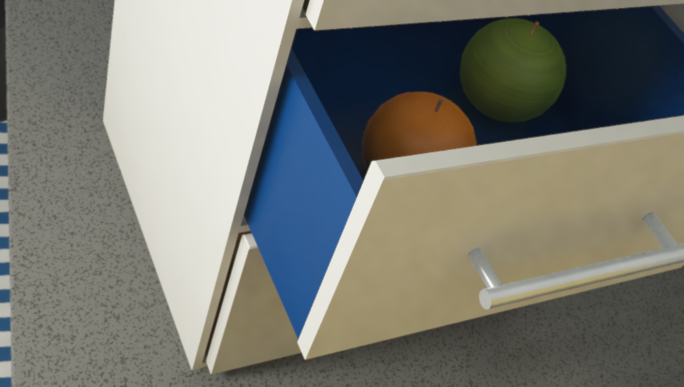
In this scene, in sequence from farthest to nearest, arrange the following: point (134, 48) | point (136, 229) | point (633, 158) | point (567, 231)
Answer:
point (136, 229) > point (134, 48) > point (567, 231) > point (633, 158)

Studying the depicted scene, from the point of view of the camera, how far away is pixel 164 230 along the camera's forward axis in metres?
0.724

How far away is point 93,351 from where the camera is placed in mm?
702

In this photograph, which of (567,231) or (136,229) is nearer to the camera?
(567,231)

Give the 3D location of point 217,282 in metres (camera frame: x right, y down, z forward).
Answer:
(-0.084, 0.060, 0.630)

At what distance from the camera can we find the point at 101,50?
3.017ft

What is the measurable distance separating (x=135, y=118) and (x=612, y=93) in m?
0.374

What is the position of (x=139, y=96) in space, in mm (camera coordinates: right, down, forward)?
(-160, -77, 735)

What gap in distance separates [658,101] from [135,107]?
0.399 metres

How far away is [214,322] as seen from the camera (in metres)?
0.686

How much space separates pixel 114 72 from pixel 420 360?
0.356m

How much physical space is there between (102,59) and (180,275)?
305mm

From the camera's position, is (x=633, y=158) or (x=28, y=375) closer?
(x=633, y=158)

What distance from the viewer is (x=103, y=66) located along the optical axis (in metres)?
0.906

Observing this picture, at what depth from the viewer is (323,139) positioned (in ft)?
1.563

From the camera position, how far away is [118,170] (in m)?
0.824

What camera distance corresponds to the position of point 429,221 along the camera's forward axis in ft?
1.539

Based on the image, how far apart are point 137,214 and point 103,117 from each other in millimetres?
115

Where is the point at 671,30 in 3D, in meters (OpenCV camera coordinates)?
(0.223, -0.111, 0.631)

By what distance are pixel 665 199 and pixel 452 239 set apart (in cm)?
15.6

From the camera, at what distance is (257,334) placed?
2.248ft

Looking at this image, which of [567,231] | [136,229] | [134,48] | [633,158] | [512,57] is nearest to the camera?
[633,158]

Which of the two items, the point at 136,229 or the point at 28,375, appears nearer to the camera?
the point at 28,375
